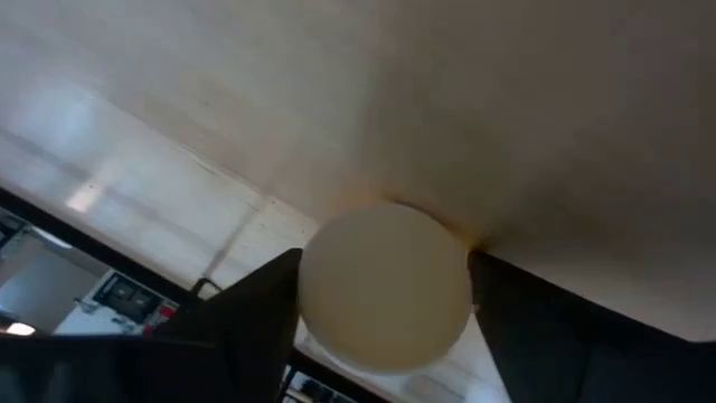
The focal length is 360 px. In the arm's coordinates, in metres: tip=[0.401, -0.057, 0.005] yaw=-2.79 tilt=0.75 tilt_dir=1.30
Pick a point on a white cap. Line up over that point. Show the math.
White cap: pixel (385, 284)
Where the gripper would land: (393, 267)
Offset right in the picture ≈ 0.003 m
Offset up in the picture ≈ 0.014 m (measured parallel to the ground, though from here the point appears below the landing spot)
Picture right, in the arm's axes = (cos(yaw), sin(yaw)) = (cos(-2.79), sin(-2.79)) = (-0.939, -0.344)
Picture up, in the arm's axes = (-sin(yaw), cos(yaw)) = (0.344, -0.939)
Move = offset right × picture right + offset up × picture up = 0.003 × (-0.939, -0.344) + 0.014 × (0.344, -0.939) = (0.002, -0.014) m
Goal = tip + move = (0.401, -0.057) + (0.002, -0.014) = (0.403, -0.071) m
Length of the move = √(0.002² + (-0.014)²) = 0.014 m
Already lined up (within 0.02 m)? 0.014 < 0.02, so yes
